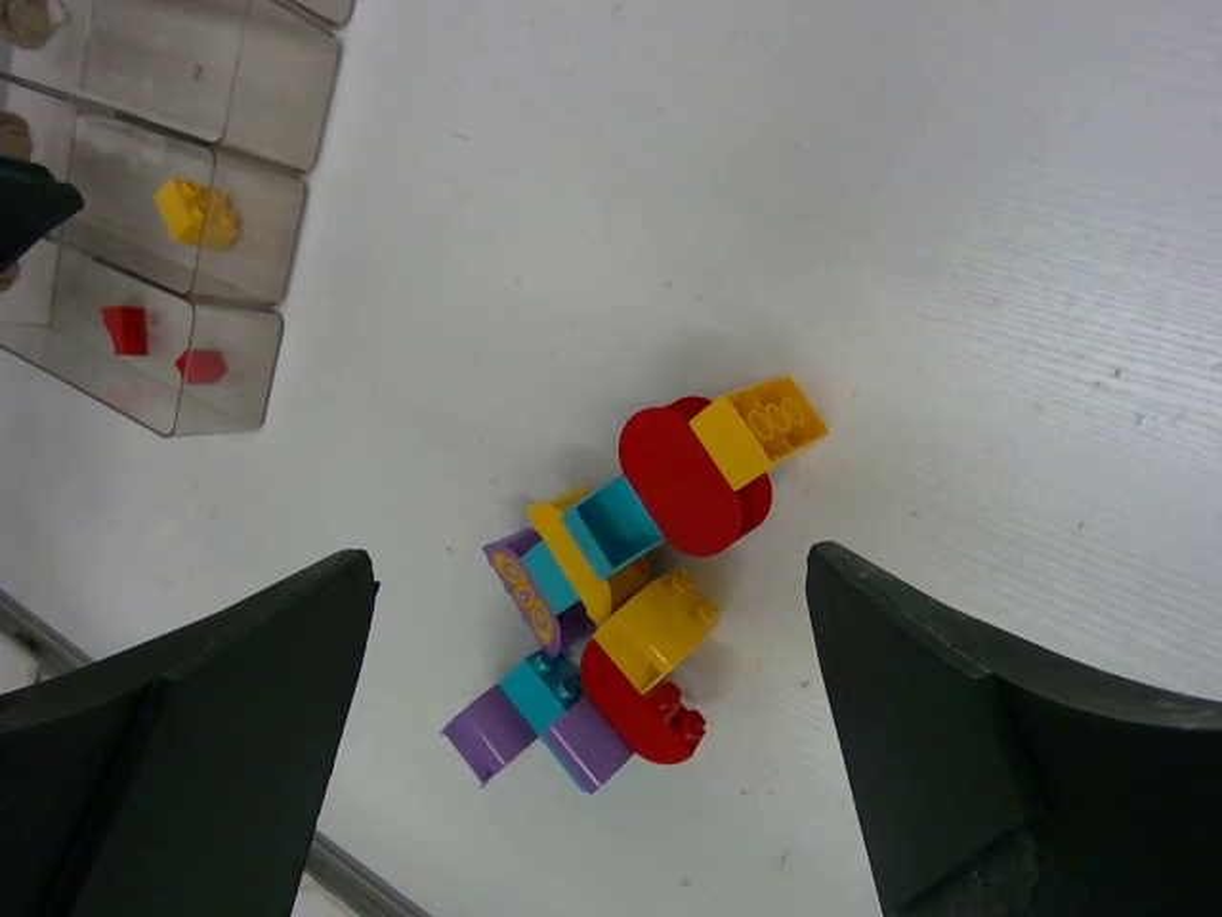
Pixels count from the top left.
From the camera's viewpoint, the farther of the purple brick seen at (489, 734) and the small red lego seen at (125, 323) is the small red lego.
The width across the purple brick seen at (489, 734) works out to 0.03 metres.
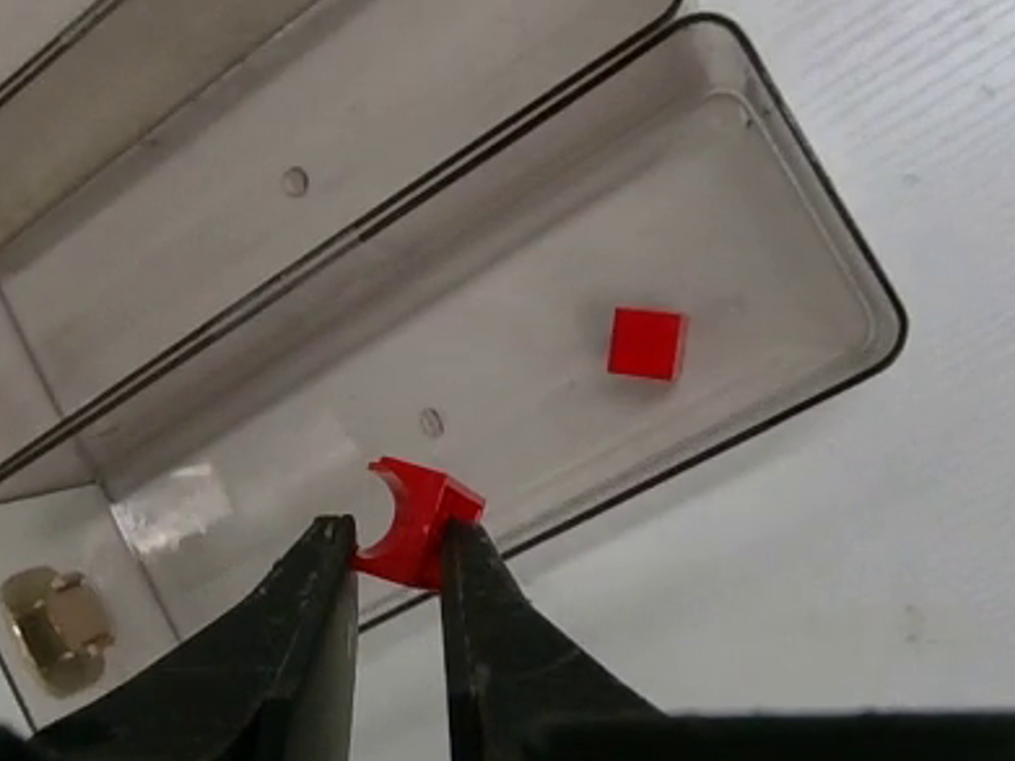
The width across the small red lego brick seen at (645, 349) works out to 0.02 metres.
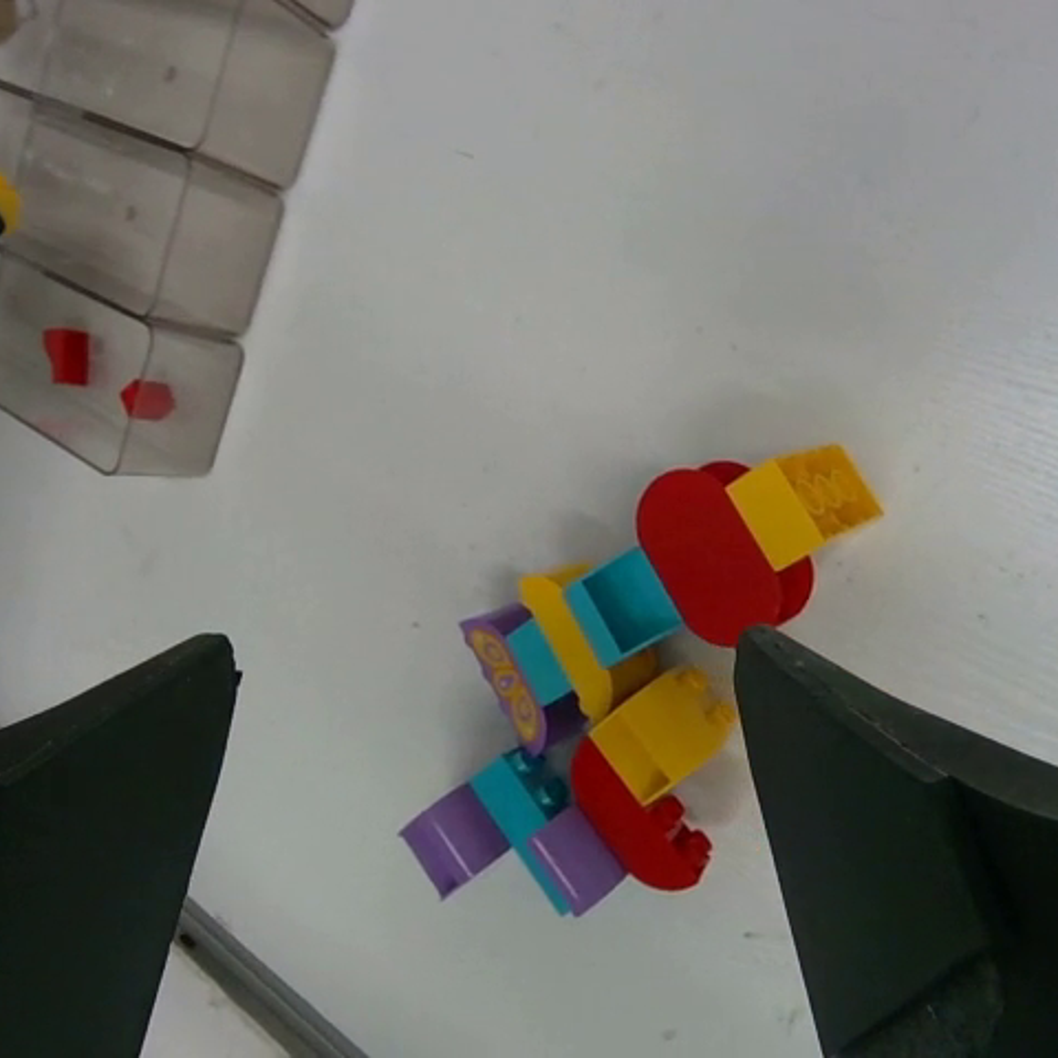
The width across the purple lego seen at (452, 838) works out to 0.03 metres.
